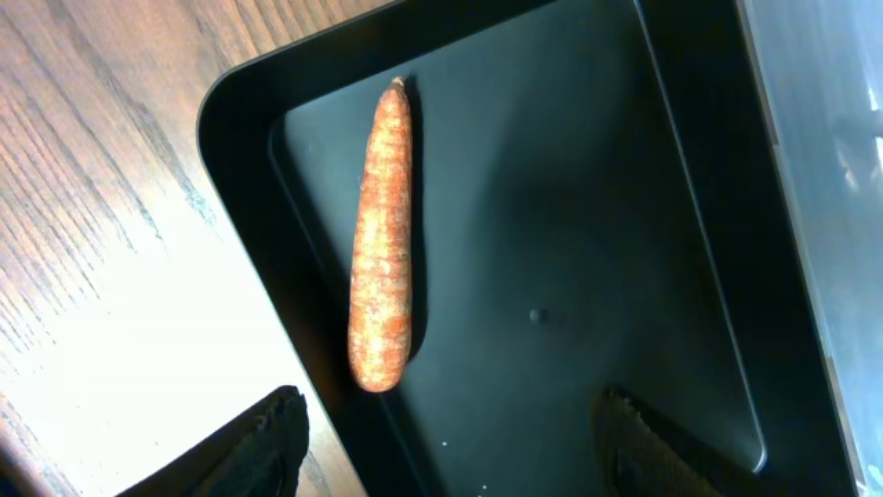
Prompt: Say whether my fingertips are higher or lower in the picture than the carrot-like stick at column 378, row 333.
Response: Lower

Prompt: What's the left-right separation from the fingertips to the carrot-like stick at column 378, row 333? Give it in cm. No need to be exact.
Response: Left by 3 centimeters

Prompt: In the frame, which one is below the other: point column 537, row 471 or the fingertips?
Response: Point column 537, row 471

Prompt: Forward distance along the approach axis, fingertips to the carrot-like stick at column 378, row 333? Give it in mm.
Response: Approximately 78 millimeters

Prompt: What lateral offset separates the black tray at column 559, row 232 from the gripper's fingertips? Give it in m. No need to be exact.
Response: Right by 0.05 meters

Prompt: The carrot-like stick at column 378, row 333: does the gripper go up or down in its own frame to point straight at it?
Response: Down

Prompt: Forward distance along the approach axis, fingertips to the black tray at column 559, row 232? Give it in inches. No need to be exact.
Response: Approximately 5 inches

